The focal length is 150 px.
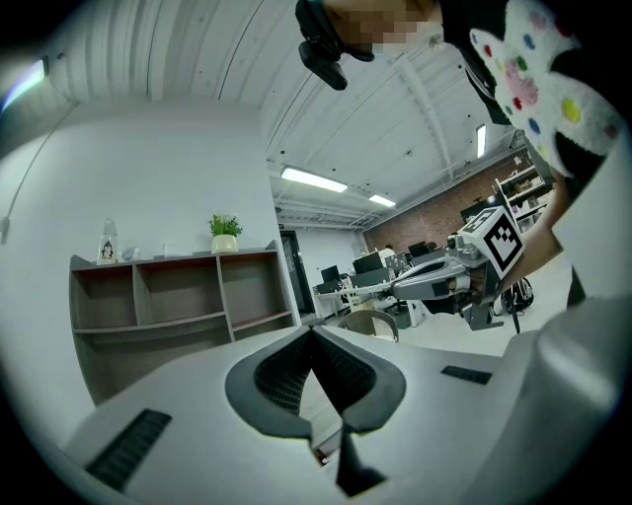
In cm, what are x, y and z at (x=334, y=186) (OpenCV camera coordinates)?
(31.1, -106.7, 228.9)

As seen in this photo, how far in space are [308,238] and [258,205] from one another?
354.5cm

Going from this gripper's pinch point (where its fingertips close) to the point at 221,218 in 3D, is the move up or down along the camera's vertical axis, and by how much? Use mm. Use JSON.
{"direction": "up", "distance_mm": 192}

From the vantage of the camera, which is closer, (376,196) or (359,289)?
(359,289)

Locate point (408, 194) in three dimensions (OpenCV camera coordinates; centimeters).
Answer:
(295.5, -184.0, 411.5)

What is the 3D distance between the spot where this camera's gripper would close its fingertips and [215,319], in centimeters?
62.7

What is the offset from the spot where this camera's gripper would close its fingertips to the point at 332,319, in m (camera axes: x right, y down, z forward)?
(0.472, 1.802, 3.828)

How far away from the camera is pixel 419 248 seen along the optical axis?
12.749 ft

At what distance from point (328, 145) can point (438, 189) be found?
4.138 m

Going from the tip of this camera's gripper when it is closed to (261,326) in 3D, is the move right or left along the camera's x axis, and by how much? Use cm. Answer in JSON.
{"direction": "left", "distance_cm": 25.4}

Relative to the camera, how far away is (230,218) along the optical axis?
0.563m

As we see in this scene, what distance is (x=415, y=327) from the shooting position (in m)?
1.906

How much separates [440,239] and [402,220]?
1.424 meters

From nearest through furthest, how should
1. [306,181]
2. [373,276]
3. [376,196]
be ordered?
[306,181]
[373,276]
[376,196]

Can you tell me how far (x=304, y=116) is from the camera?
1.443 meters

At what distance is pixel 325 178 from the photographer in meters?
2.041

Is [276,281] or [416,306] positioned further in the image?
[416,306]

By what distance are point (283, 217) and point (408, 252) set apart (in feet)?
13.667

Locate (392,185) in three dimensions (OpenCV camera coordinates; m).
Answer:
(2.053, -1.775, 3.510)

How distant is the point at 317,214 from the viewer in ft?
13.384

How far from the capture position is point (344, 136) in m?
1.859

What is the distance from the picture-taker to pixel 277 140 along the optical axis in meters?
1.674

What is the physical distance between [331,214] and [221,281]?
3987mm

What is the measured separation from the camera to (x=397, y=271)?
7.625 ft

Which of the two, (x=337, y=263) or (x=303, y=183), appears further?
(x=337, y=263)

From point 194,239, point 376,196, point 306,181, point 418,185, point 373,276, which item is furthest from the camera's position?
point 418,185

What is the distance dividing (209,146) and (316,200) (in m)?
2.765
